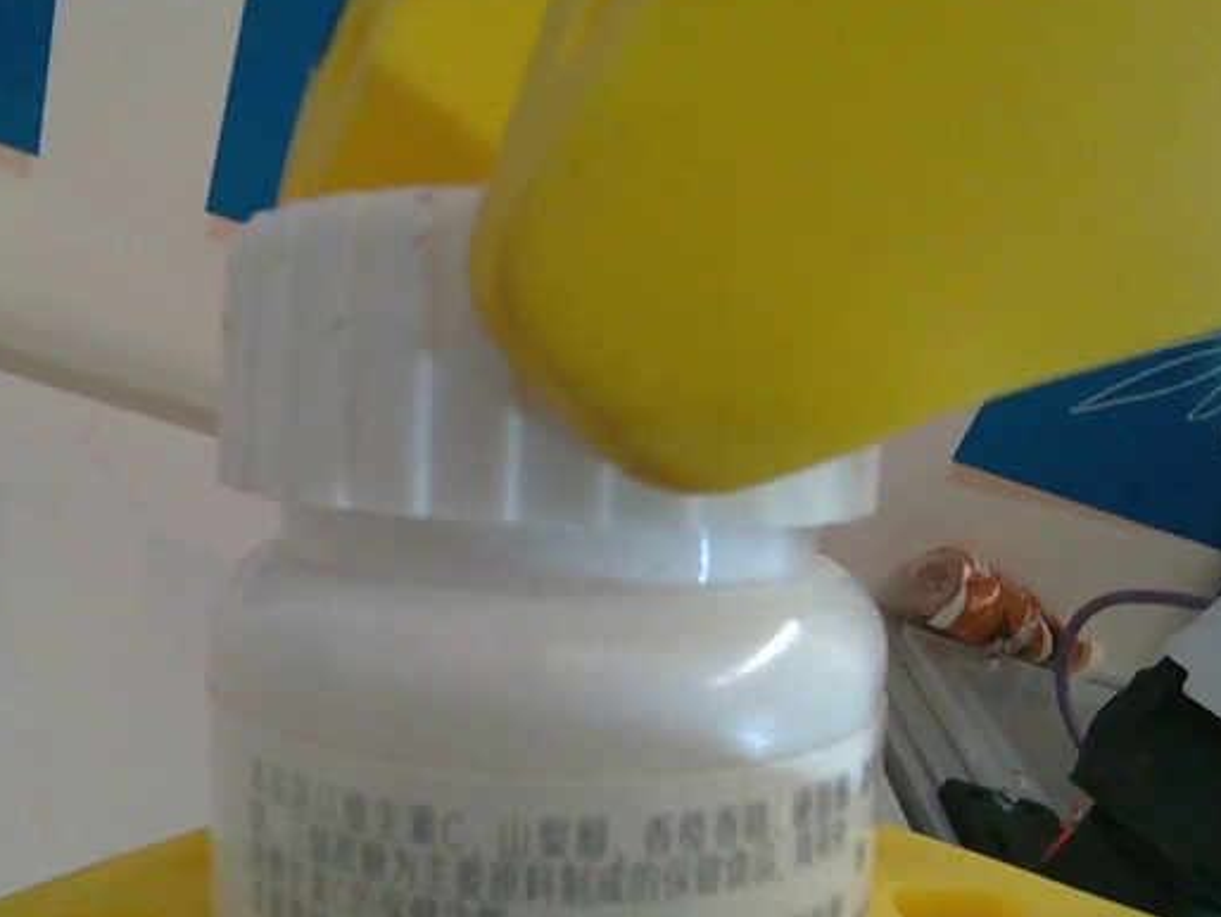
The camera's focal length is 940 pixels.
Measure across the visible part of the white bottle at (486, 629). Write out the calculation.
Physical span ≈ 4.3 cm
Edge pixels: (214, 629), (882, 629)
Span in pixels = 882 − 214 = 668 px
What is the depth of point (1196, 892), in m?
0.360
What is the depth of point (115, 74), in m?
0.577
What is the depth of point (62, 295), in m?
0.632
